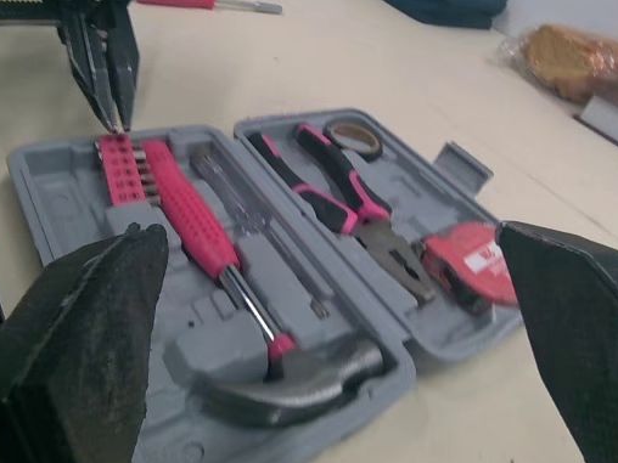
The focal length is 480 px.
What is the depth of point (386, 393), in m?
0.185
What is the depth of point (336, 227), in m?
0.265
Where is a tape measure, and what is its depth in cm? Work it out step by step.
Location: (462, 257)
Endpoints: (453, 227), (480, 313)
Apparent span = √((480 - 453)² + (313 - 227)²) = 90 px
True span ≈ 5.1 cm
Depth = focal length · true span / apparent span = 480 · 5.1 / 90 = 27.2 cm
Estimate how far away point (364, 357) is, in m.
0.199
